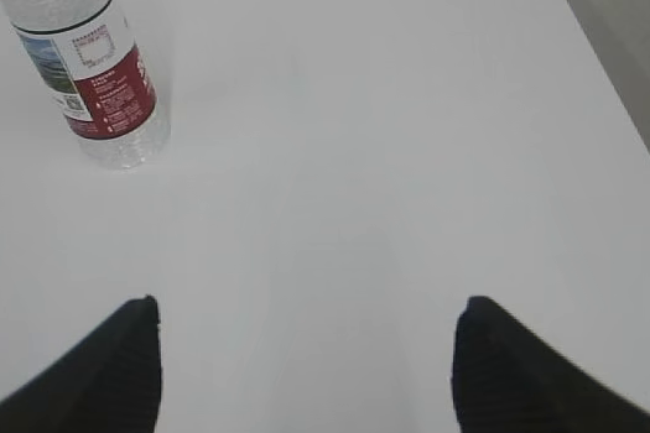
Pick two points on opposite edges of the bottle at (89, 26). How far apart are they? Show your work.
Actual size ≈ 5.9 cm
Endpoints: (29, 53), (122, 12)
Size in pixels = √((122 - 29)² + (53 - 12)²) = 102 px
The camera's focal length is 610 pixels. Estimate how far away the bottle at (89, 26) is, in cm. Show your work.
Distance from the camera = focal length × actual size / size in pixels = 610 × 5.9 / 102 = 35.3 cm
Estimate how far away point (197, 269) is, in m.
0.386
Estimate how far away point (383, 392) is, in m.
0.329
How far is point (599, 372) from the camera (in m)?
0.332
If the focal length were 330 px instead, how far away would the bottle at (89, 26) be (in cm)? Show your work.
Distance from the camera = focal length × actual size / size in pixels = 330 × 5.9 / 102 = 19.1 cm
